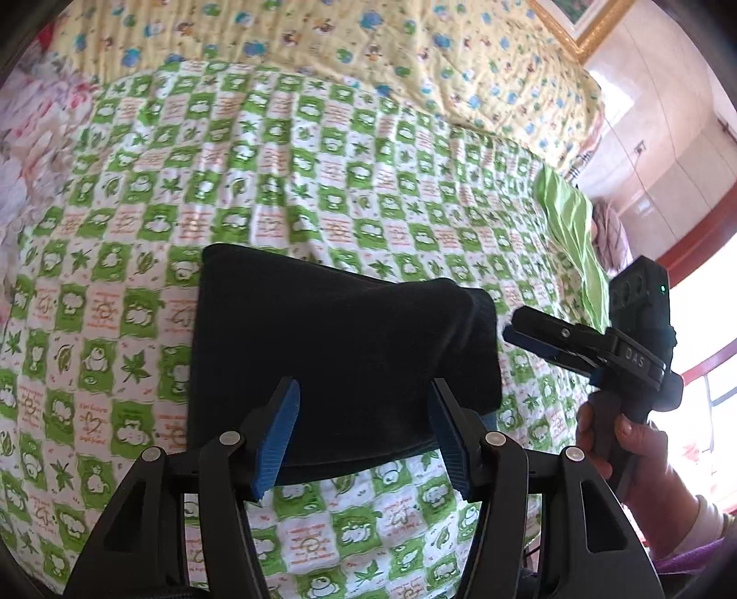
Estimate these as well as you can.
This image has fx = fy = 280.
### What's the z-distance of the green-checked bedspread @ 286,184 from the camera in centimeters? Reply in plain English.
It's 29.3 cm away.

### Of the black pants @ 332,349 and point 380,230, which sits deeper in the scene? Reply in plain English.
Probably point 380,230.

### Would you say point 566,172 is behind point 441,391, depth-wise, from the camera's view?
yes

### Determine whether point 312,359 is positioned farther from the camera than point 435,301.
no

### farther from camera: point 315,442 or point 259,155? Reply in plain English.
The more distant is point 259,155.

